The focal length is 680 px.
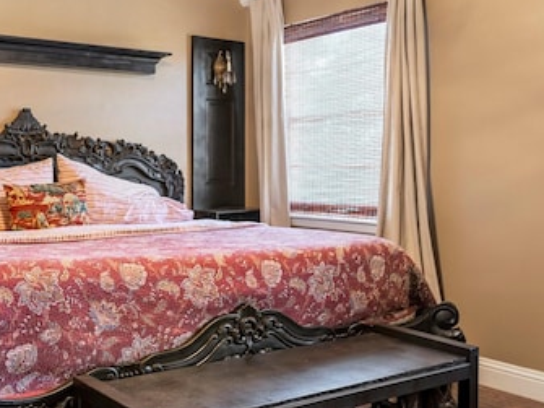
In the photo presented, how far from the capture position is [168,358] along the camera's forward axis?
229 centimetres

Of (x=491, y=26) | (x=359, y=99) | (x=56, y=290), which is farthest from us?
(x=359, y=99)

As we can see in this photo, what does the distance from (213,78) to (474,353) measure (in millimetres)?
3159

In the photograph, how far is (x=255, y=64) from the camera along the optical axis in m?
5.16

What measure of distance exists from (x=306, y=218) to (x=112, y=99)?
5.23ft

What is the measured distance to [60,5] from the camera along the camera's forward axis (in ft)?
14.3

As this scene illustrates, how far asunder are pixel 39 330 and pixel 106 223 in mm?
1831

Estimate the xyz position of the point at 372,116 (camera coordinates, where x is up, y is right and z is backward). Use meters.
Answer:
(0.56, 0.64, -4.42)

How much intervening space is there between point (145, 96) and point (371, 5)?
165cm

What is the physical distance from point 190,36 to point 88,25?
821 mm

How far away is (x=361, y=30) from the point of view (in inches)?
176

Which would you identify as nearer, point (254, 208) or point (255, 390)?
point (255, 390)

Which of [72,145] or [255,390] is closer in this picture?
[255,390]

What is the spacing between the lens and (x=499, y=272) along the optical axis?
12.4 ft

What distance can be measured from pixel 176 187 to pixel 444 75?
77.5 inches

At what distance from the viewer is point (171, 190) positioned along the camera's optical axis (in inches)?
189

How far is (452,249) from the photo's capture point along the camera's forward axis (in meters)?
3.99

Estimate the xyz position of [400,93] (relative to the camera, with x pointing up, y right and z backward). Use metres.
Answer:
(0.65, 0.75, -4.08)

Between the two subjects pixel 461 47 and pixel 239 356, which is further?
pixel 461 47

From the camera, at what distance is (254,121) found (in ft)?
17.4

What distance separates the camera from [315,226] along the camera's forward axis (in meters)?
4.89

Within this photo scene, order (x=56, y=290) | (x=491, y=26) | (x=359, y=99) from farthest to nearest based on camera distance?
(x=359, y=99) > (x=491, y=26) > (x=56, y=290)

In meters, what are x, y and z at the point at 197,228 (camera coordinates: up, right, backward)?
(-0.13, -0.41, -3.69)
